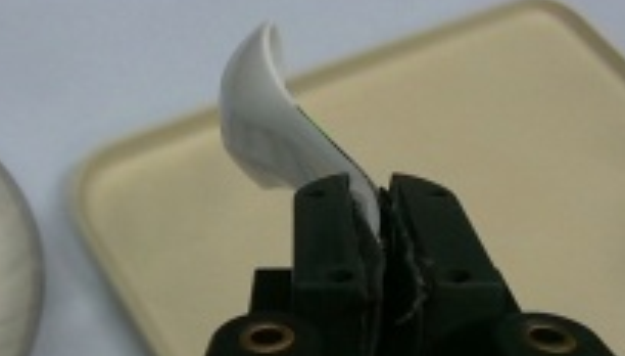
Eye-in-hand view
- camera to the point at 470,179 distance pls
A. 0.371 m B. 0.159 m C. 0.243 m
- A.
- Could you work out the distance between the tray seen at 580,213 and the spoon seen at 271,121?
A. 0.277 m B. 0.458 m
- A.
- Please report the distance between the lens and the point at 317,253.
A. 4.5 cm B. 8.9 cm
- B.
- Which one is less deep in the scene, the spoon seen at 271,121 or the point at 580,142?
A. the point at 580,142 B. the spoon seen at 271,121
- B.
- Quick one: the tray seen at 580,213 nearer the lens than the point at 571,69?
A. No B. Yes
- B.
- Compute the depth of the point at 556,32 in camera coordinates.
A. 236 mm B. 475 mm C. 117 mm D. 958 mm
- B.
